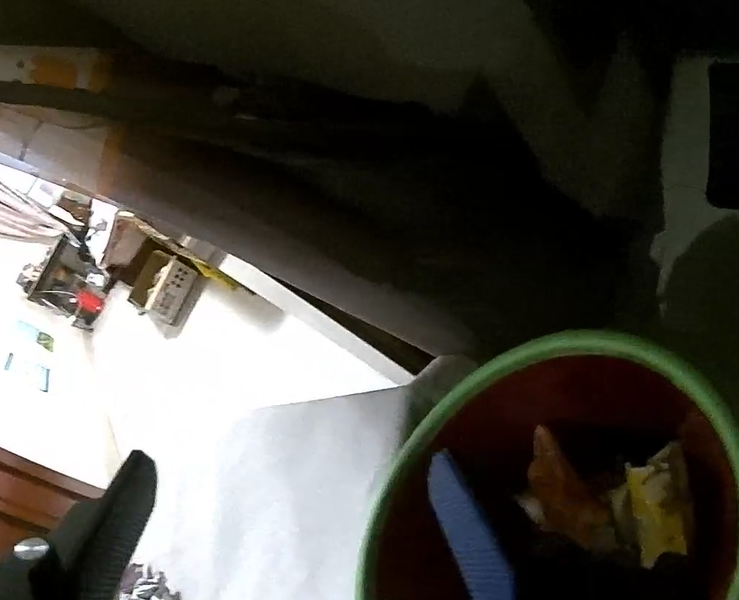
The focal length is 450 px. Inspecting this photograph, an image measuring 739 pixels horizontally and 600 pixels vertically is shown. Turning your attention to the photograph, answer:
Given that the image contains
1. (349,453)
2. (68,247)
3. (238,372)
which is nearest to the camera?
(349,453)

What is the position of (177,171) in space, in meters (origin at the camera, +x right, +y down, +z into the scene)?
(-0.104, -0.074, 0.229)

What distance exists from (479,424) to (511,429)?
26 millimetres

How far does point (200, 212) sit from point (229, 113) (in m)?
0.061

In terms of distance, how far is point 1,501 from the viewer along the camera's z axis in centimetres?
75.0

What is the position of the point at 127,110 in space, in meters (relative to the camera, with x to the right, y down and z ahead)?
(-0.126, -0.107, 0.206)

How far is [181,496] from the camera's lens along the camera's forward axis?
0.469 metres

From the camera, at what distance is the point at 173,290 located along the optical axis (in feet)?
6.499

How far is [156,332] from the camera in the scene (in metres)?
2.176

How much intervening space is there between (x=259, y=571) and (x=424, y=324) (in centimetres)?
25.3

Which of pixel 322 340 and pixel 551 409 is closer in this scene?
pixel 551 409

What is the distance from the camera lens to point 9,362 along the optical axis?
1821mm

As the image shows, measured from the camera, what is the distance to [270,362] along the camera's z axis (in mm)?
1324

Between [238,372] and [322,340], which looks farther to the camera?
[238,372]

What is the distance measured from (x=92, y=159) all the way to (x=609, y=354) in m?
0.298

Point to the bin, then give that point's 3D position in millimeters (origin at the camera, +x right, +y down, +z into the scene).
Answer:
[372, 583], at (8, 172, 239)

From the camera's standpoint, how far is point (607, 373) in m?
0.233

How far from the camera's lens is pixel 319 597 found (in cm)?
28.3
